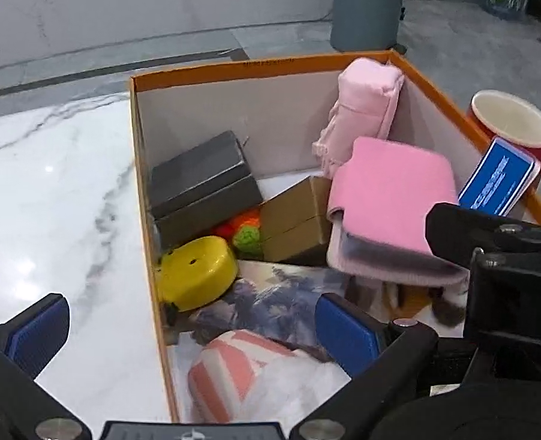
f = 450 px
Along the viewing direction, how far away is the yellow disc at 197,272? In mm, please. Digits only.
275
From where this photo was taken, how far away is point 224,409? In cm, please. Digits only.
20.0
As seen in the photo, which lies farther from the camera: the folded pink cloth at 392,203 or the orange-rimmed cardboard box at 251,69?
orange-rimmed cardboard box
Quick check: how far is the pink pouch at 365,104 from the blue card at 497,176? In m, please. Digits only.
0.097
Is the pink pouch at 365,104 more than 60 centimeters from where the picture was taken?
No.
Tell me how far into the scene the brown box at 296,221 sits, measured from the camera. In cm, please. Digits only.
27.7
